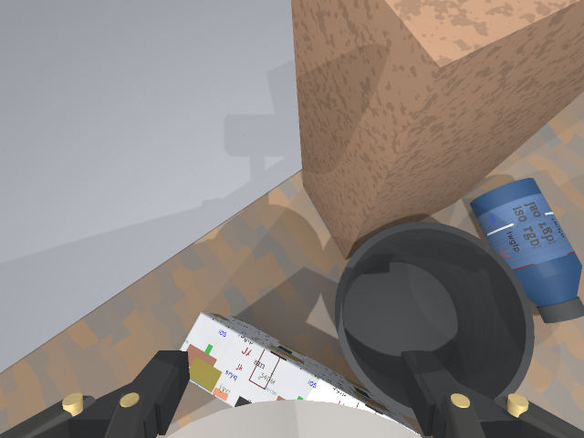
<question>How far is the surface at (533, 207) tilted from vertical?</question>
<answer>88°.</answer>
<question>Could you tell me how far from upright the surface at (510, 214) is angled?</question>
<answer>54°.</answer>
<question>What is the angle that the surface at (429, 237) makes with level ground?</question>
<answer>86°.</answer>
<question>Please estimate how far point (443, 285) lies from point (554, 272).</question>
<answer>81 mm.</answer>
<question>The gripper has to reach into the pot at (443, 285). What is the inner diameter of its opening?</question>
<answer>114 mm.</answer>
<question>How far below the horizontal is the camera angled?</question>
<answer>72°.</answer>
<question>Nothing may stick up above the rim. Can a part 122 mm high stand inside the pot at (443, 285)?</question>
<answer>No.</answer>
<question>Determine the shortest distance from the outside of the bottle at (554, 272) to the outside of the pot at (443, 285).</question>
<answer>38 mm.</answer>
